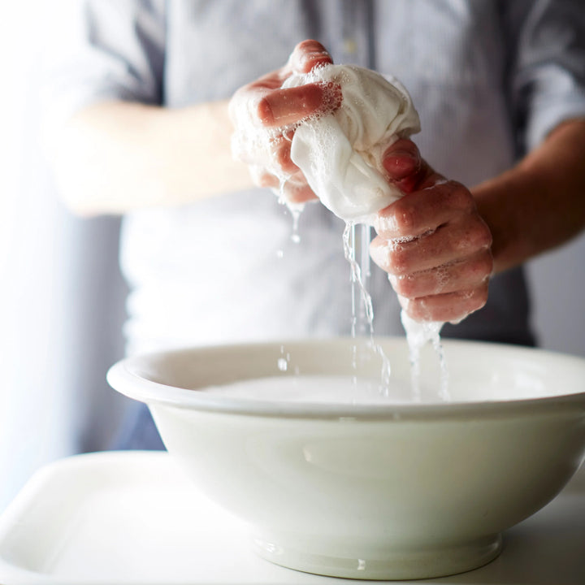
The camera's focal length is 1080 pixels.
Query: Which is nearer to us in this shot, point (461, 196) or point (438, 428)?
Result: point (438, 428)
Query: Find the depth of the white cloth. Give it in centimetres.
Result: ~75.5cm
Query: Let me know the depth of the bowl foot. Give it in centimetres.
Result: ~71.9cm
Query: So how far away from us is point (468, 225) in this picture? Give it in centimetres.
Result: ~80.1cm
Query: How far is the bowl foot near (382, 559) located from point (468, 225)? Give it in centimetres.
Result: ~25.1cm
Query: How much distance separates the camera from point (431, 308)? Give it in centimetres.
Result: ~81.4cm
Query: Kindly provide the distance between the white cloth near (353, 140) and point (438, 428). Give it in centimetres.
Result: ~21.8cm
